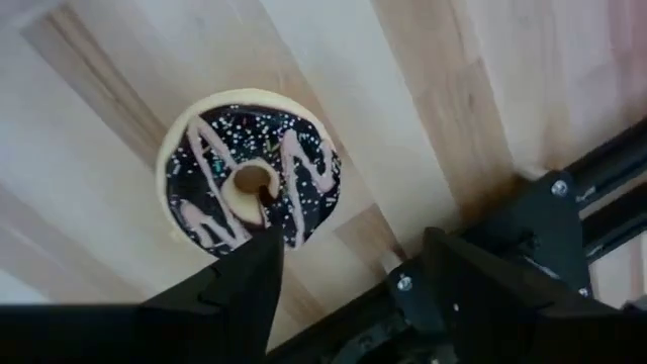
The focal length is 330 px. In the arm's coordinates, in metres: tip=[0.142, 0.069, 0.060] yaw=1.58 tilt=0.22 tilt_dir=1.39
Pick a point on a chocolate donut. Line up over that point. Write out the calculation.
Chocolate donut: at (249, 184)
Where the gripper would land: (324, 182)
Gap right in the picture ≈ -0.035 m
Gap up in the picture ≈ -0.001 m
Picture right, in the arm's axes = (cos(yaw), sin(yaw)) = (cos(1.58), sin(1.58)) = (-0.009, 1.000)
Picture up, in the arm's axes = (-sin(yaw), cos(yaw)) = (-1.000, -0.009)
Move = gap right × picture right + gap up × picture up = -0.035 × (-0.009, 1.000) + (-0.001) × (-1.000, -0.009) = (0.001, -0.035) m
Goal = tip + move = (0.142, 0.069) + (0.001, -0.035) = (0.143, 0.034) m
Distance to move = √(0.001² + (-0.035)²) = 0.035 m
Lined up before moving (within 0.02 m)? 0.035 ≥ 0.02, so no
